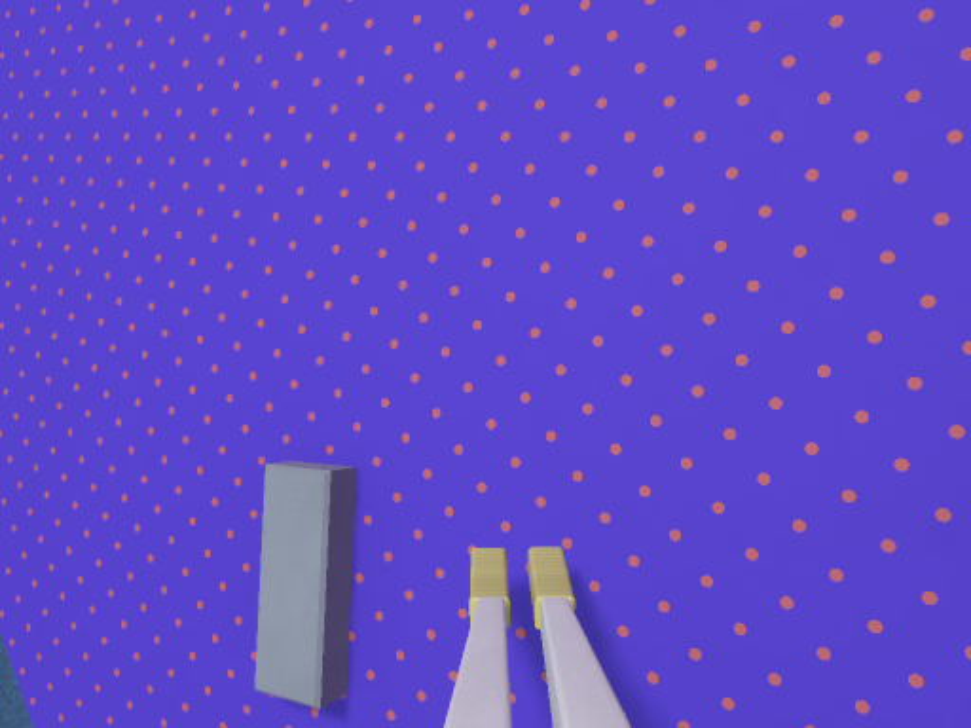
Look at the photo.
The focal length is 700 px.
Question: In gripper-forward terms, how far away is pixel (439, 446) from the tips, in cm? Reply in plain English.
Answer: Only counting the approach direction, pixel (439, 446) is forward of the fingertip plane by 3.4 cm.

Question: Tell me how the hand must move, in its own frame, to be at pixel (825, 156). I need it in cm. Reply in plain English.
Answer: The three-part move needed to put the fingertips on pixel (825, 156) is 7.0 cm to the right, 9.5 cm up and 0.9 cm forward.

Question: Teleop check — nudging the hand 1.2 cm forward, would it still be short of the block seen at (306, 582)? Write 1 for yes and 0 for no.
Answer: 1

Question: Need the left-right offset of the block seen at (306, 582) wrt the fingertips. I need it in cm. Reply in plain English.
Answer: Taken left-right from the claw, the block seen at (306, 582) is located 5.8 cm to the left.

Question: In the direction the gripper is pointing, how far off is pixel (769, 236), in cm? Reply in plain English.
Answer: The remaining forward travel before the fingers are even with pixel (769, 236) is 1.0 cm.

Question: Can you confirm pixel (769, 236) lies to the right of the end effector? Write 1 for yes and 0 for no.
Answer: 1

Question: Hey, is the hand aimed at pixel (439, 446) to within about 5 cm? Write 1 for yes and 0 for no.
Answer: 1

